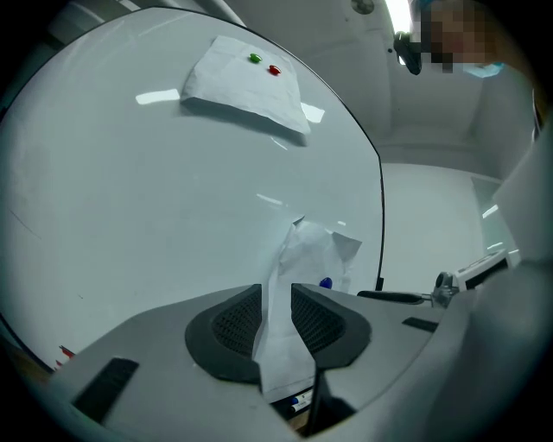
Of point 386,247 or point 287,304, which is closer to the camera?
point 287,304

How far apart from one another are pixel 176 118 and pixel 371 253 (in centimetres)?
49.7

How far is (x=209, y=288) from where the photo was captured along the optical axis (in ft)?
0.364

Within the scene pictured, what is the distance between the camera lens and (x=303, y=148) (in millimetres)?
205

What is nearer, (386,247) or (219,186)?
(219,186)

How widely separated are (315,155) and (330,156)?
0.173 ft

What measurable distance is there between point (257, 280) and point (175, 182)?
0.132 meters

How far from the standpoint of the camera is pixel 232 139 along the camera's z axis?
13.8 centimetres

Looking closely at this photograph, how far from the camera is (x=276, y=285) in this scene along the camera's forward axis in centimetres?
15.0

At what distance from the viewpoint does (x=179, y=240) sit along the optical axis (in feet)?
0.334

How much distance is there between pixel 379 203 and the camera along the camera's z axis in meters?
0.419

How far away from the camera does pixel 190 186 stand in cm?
11.1

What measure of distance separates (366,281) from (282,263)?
31.0 centimetres

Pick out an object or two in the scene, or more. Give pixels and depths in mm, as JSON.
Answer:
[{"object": "magnet", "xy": [324, 282], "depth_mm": 194}]

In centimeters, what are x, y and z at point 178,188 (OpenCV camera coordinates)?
(-9.5, -3.0, 10.5)

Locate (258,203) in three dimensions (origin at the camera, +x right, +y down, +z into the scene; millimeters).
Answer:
(-22, -20, 150)

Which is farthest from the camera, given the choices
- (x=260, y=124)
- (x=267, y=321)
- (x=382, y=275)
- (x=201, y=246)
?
(x=382, y=275)

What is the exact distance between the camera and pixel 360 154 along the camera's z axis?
363 mm
